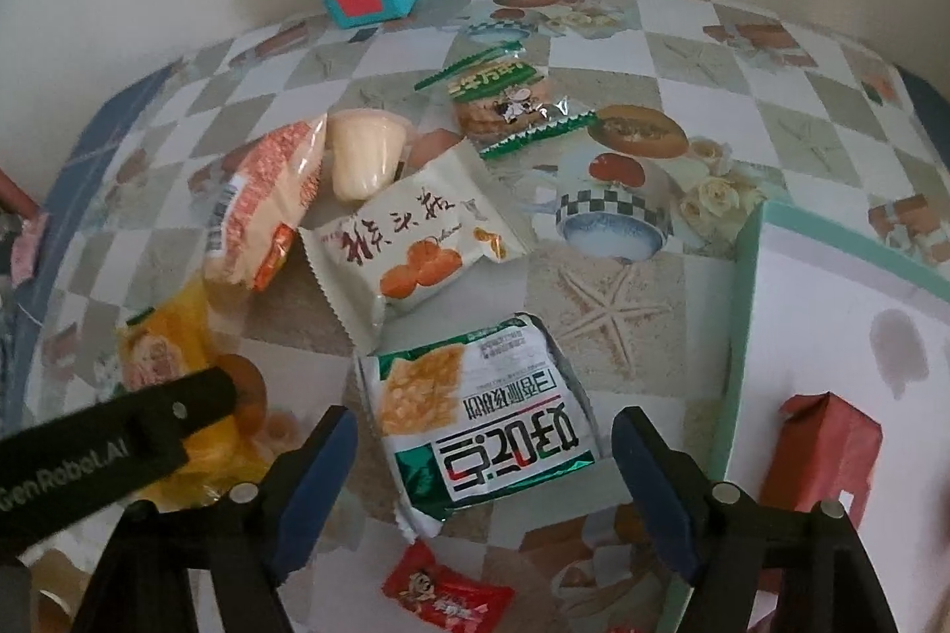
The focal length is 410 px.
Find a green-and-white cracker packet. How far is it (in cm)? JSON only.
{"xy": [481, 409], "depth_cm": 12.0}
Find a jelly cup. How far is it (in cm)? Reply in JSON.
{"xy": [363, 159], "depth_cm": 16.8}
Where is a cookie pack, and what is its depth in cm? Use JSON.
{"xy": [501, 101], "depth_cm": 17.6}
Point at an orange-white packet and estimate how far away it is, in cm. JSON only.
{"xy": [265, 205], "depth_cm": 15.4}
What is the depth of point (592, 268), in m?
0.16
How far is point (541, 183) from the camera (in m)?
0.18
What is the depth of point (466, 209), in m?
0.16
